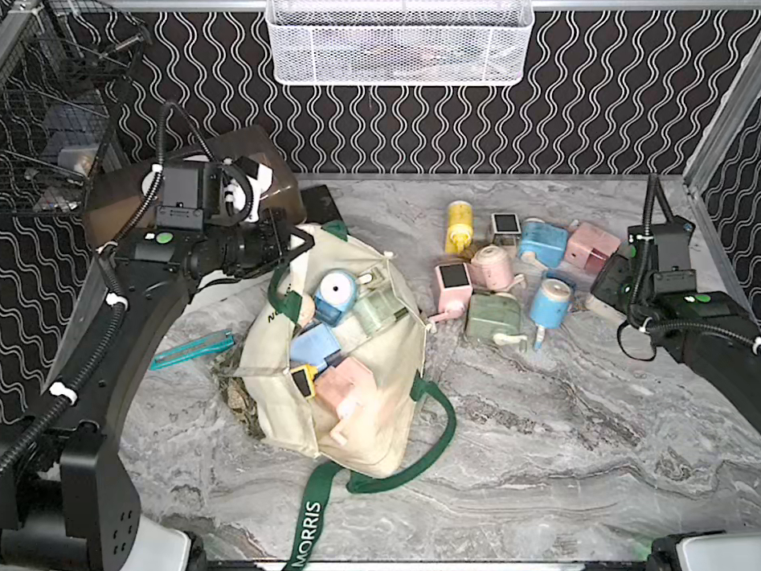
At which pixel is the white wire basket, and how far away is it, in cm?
(482, 40), 88.5 cm
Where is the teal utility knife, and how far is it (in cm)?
(225, 339), 98.6 cm
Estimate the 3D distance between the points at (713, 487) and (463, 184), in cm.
67.2
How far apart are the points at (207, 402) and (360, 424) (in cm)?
24.4
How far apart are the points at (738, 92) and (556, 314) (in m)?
0.539
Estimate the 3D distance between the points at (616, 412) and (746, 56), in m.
0.658
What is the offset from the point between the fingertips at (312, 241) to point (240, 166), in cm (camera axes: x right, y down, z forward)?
-8.4, -9.6, -5.8
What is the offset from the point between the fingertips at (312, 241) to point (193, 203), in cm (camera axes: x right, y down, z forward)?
-10.6, -4.1, -18.1
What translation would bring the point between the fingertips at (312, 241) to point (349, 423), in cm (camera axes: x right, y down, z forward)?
4.8, 26.4, 5.6
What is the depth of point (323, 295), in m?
0.915
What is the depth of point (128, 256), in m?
0.572
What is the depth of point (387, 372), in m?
0.940
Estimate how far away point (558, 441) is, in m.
0.891
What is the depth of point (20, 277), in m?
0.915
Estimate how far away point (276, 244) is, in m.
0.709
